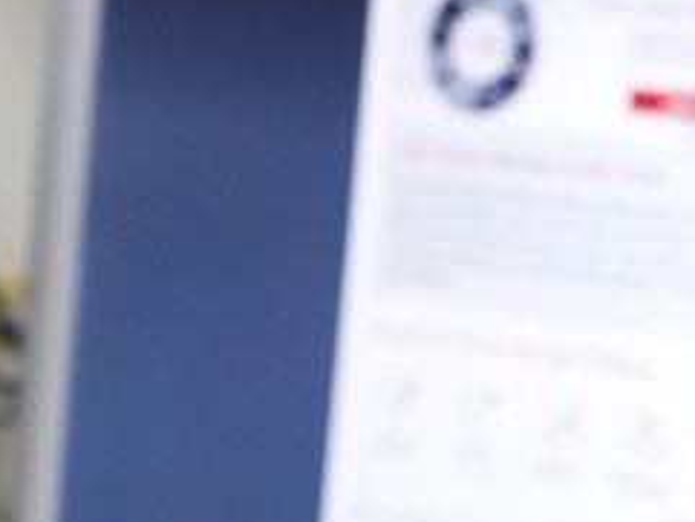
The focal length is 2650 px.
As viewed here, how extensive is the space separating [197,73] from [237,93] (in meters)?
0.02

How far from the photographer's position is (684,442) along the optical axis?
733 millimetres

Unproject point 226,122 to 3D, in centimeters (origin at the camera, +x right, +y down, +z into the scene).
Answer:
(-4, -4, 80)

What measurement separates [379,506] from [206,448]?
6cm

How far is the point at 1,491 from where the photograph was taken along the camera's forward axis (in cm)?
108

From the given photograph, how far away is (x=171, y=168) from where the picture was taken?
81 cm

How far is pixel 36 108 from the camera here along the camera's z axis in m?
1.13

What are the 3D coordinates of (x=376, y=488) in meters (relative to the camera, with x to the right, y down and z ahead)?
(0.01, 0.07, 0.78)

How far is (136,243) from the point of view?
82 cm

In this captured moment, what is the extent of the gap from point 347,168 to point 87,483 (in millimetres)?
137

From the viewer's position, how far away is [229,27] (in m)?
0.79

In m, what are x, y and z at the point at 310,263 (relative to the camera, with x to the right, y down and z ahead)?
(-0.01, 0.00, 0.79)

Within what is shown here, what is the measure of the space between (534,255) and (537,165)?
3 cm

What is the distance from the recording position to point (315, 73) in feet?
2.56

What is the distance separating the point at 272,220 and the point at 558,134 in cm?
9

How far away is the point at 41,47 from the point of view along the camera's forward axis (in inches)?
44.4

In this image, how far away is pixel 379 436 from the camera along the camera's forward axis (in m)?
0.78

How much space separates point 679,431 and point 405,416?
0.28 ft
